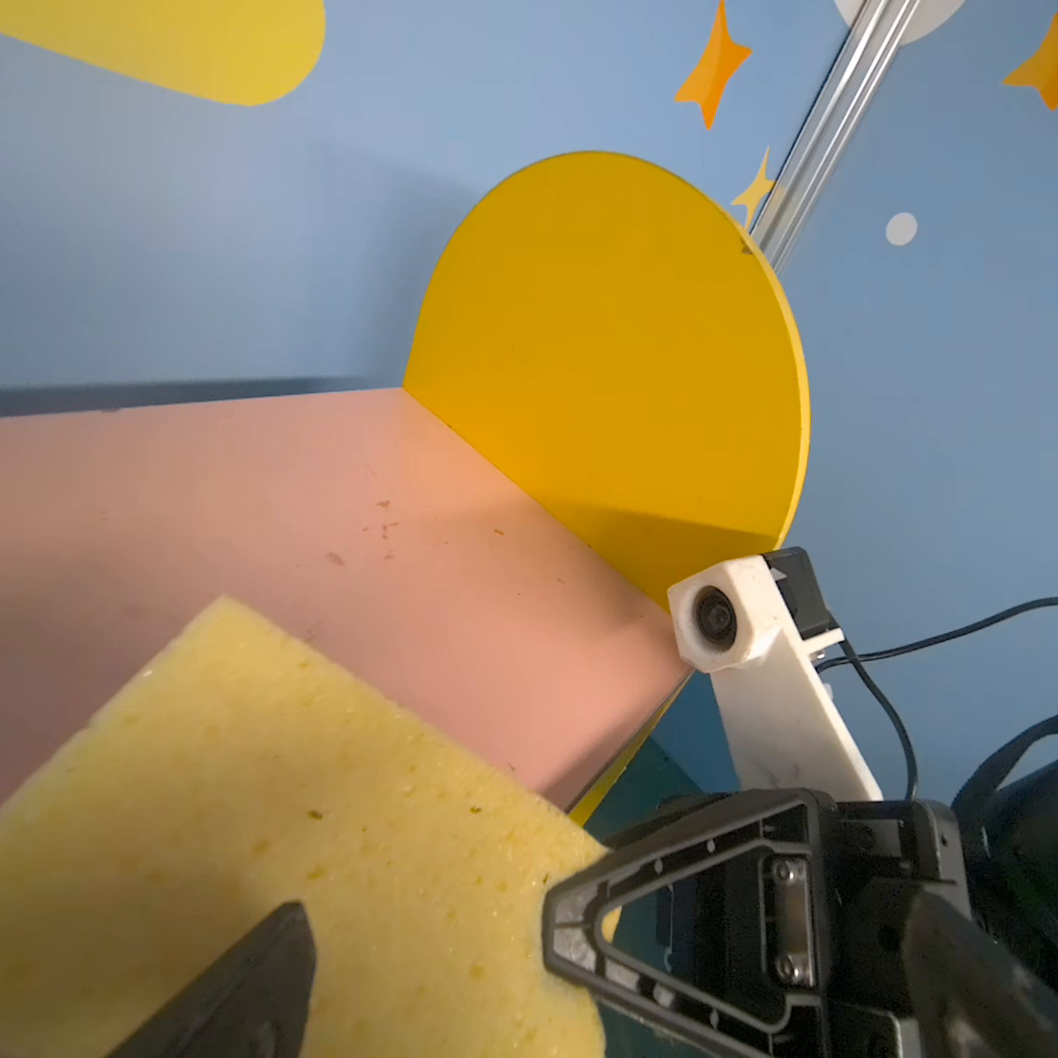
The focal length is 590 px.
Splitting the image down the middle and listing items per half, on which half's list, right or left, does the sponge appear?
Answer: left
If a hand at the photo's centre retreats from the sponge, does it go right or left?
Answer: right
